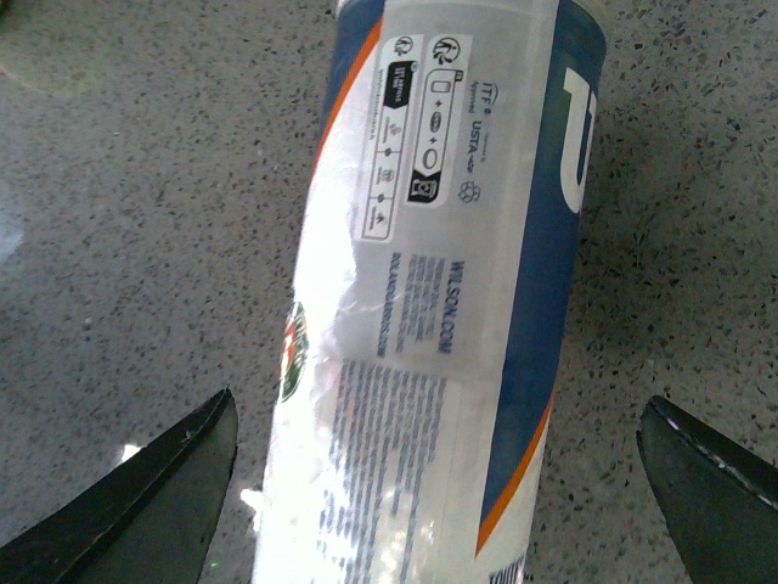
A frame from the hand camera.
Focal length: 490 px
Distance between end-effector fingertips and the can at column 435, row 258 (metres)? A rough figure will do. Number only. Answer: 0.03
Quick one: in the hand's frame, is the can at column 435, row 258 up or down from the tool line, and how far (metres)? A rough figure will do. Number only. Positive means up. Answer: 0.03
